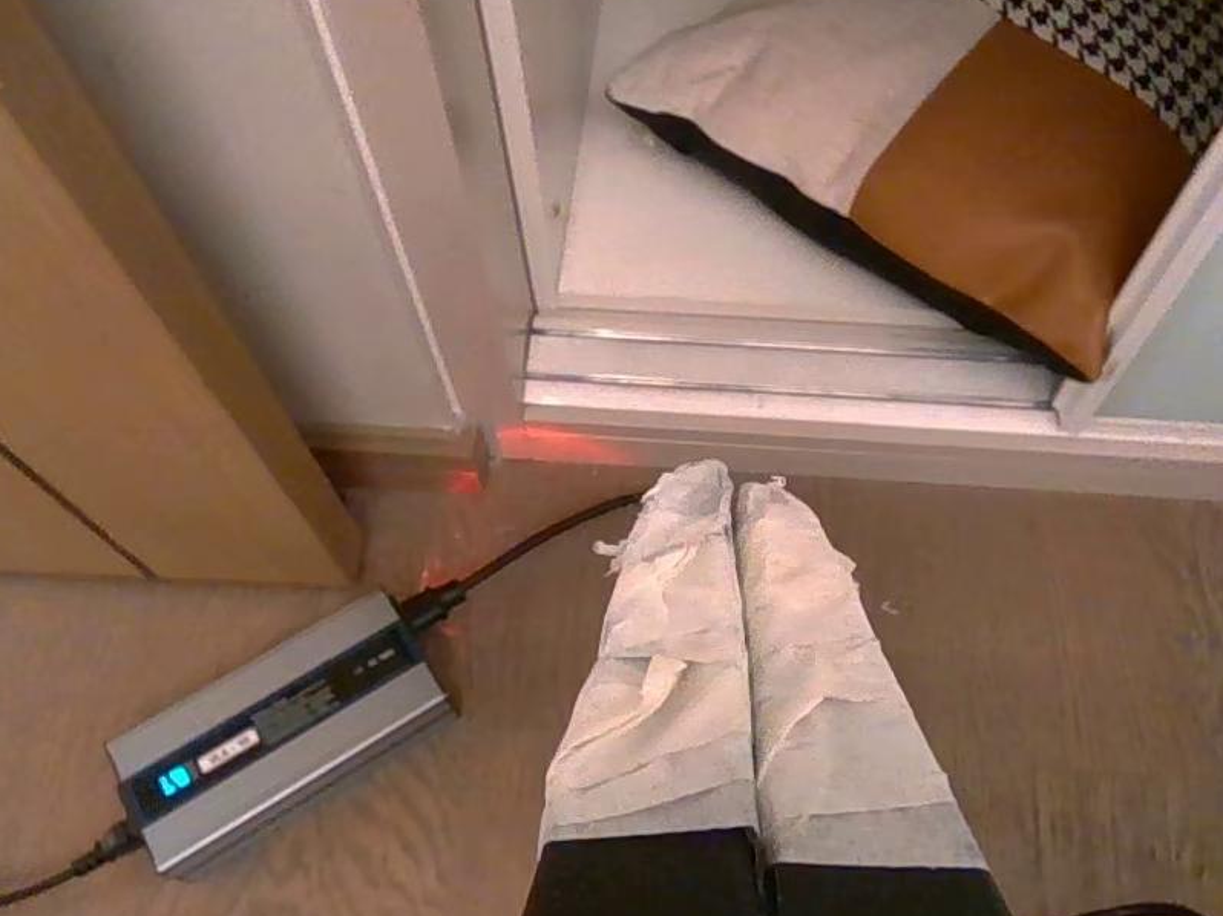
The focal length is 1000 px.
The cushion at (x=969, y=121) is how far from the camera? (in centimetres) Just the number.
67.1
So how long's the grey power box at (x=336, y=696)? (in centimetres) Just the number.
21.3
